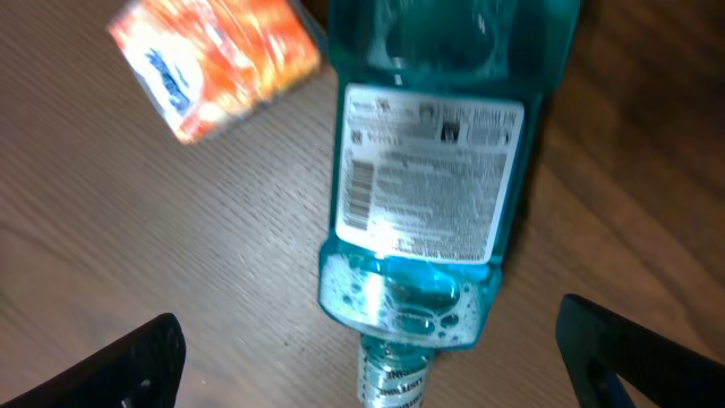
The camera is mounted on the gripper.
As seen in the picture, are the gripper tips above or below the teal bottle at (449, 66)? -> Below.
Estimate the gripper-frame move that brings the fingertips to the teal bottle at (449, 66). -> Right: 2.7 cm, up: 6.2 cm and forward: 4.7 cm.
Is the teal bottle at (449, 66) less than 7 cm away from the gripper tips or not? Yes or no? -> No.
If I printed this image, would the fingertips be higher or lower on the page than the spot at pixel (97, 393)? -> Higher.
